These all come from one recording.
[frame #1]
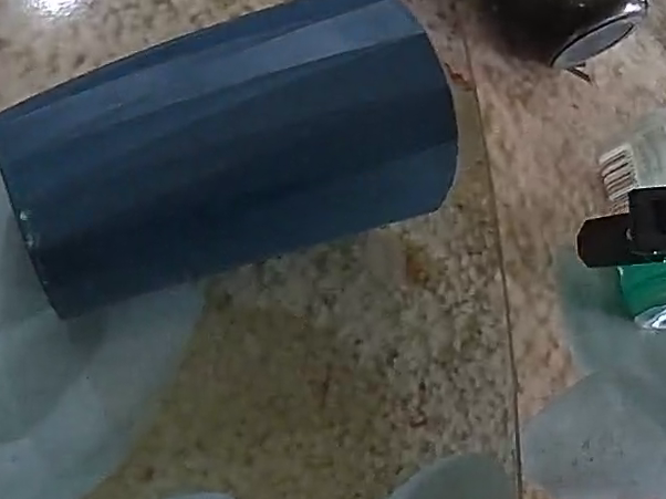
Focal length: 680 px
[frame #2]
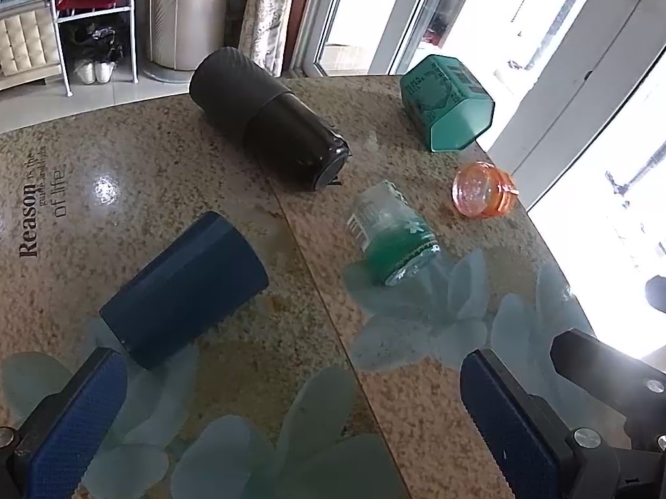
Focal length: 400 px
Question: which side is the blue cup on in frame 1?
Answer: Left

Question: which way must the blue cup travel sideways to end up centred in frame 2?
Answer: Right

